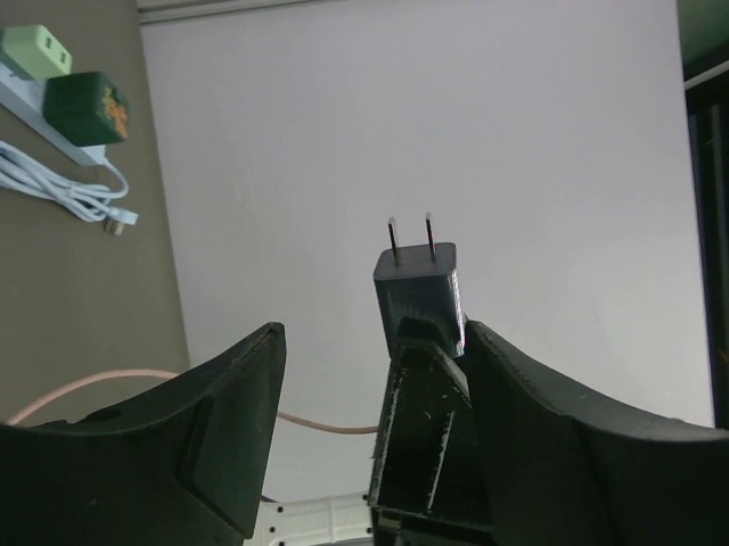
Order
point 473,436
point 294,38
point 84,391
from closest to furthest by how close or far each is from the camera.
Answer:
point 473,436 < point 84,391 < point 294,38

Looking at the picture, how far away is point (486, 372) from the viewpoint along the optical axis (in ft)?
0.382

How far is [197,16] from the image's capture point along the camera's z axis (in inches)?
30.73

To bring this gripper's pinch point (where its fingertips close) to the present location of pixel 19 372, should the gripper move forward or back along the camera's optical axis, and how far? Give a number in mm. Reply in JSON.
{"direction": "forward", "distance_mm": 264}

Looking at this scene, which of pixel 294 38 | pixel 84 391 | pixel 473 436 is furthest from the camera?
pixel 294 38

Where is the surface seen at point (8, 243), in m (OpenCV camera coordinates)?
(-0.344, -0.028, 0.418)

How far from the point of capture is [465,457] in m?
0.174

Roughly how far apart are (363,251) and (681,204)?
0.571m

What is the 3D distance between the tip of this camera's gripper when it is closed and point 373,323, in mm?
663

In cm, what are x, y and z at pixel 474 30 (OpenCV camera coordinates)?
(18.2, -42.7, 77.2)

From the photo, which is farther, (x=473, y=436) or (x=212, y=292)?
(x=212, y=292)

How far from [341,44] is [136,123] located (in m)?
0.368

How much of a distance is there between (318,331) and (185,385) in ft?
2.386

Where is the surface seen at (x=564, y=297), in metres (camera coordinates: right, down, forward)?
(0.349, 0.043, 0.797)

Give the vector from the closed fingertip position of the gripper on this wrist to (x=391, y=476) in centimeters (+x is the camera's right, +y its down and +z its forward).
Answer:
(0.7, 6.1, 2.6)

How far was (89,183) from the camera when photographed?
1.796 ft

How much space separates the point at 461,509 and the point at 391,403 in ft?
0.192

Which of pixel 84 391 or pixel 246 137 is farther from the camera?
pixel 246 137

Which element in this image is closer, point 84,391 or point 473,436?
point 473,436

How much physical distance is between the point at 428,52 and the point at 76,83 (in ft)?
1.820

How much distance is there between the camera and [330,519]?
1.682 feet

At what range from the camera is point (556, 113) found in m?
0.777

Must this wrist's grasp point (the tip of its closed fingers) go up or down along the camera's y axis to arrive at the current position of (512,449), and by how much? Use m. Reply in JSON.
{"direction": "down", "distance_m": 0.019}

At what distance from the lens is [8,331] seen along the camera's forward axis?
40.7 centimetres

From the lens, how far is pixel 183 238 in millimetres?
805

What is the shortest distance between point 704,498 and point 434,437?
0.126 metres

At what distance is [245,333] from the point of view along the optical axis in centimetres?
81.6
